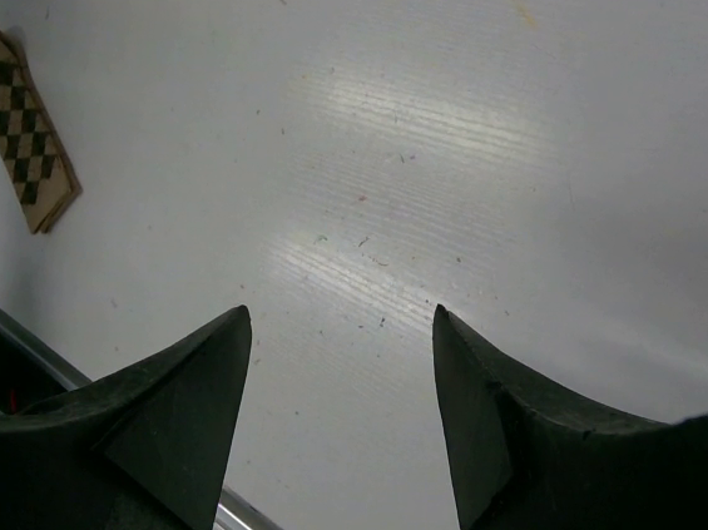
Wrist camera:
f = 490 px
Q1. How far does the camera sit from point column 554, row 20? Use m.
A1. 0.253 m.

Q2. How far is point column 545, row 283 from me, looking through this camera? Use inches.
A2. 10.4 in.

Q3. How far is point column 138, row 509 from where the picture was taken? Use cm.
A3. 7.6 cm.

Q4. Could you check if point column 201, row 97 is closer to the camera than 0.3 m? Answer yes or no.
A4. No.

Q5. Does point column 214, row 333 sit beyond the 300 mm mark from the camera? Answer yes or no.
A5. No.

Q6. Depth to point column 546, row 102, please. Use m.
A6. 0.258 m.

